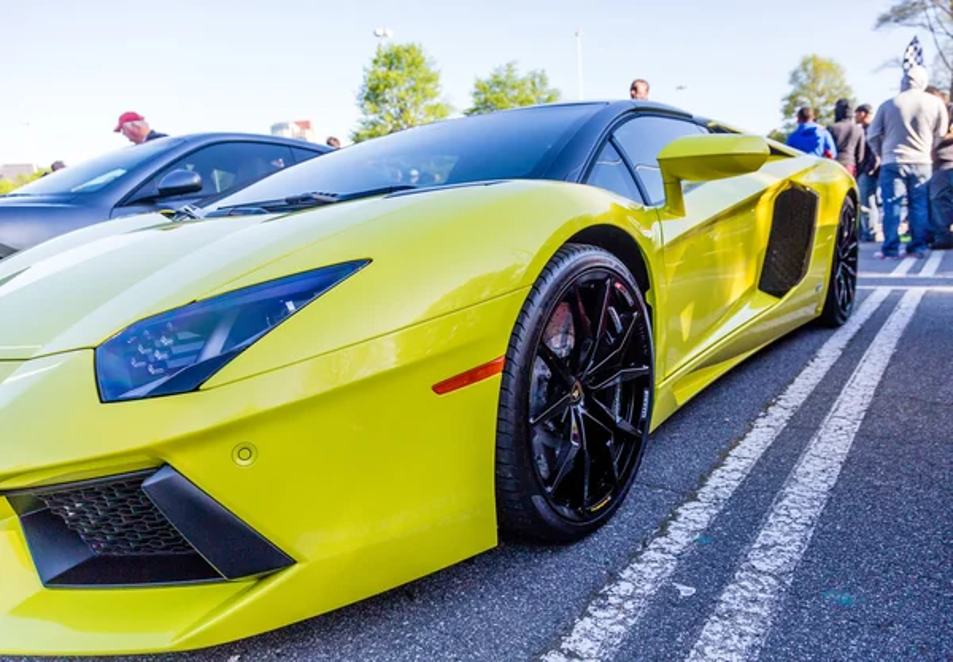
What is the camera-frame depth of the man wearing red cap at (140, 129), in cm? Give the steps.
Edges: (123, 112), (161, 137)
True span across the view ≈ 32.3 cm
Span in pixels = √((161 - 123)² + (137 - 112)²) = 45 px
Focal length ≈ 740 px
Distance = focal length × true span / span in pixels = 740 × 32.3 / 45 = 531.2 cm
